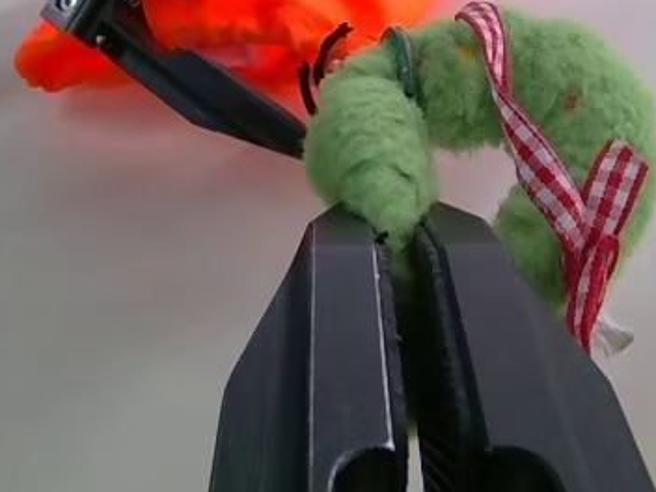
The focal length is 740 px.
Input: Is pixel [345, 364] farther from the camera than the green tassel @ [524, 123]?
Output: Nope.
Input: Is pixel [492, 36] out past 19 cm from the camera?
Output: Nope.
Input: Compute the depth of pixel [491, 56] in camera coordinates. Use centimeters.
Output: 11.6 cm.
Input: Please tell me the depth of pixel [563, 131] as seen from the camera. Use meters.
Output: 0.112 m.
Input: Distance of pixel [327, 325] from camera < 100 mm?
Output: Yep.
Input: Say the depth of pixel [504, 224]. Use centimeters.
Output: 10.9 cm.
